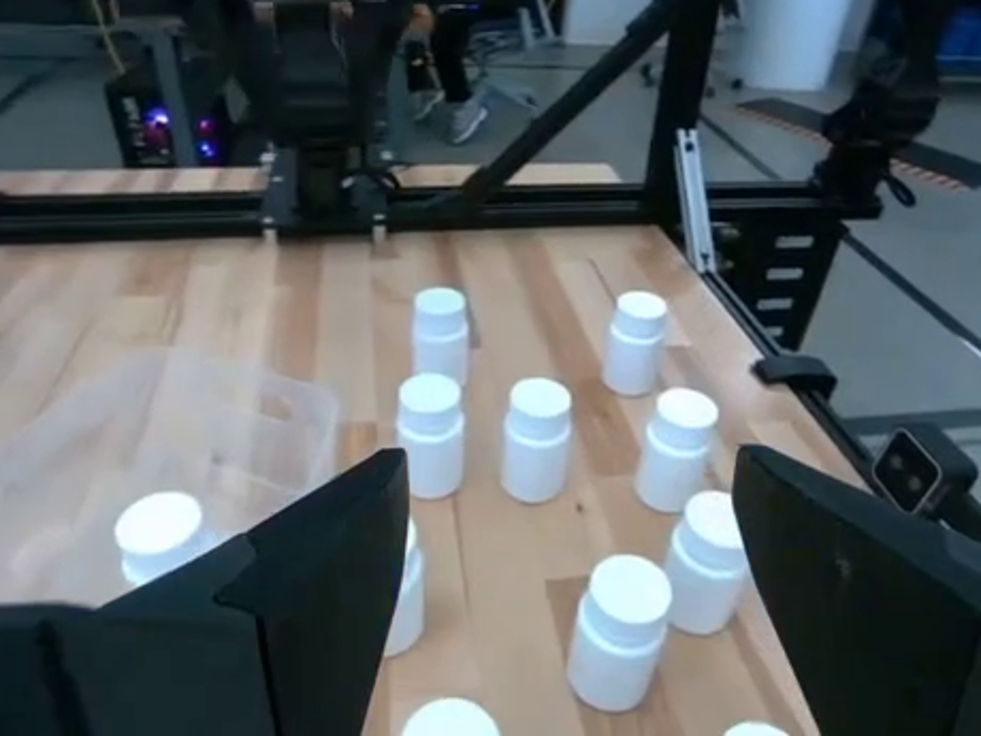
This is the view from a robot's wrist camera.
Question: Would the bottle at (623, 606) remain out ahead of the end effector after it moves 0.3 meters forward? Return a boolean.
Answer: False

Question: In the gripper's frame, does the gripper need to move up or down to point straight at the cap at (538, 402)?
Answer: Down.

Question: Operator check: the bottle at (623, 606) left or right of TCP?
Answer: Right.

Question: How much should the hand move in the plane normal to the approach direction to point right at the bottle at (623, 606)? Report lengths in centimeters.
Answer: Right by 3.5 centimeters / down by 14.3 centimeters.

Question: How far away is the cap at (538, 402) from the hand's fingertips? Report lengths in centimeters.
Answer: 29.1 centimeters.

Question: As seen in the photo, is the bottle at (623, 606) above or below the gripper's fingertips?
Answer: Below.

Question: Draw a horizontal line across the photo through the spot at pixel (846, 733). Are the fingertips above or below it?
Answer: Above.

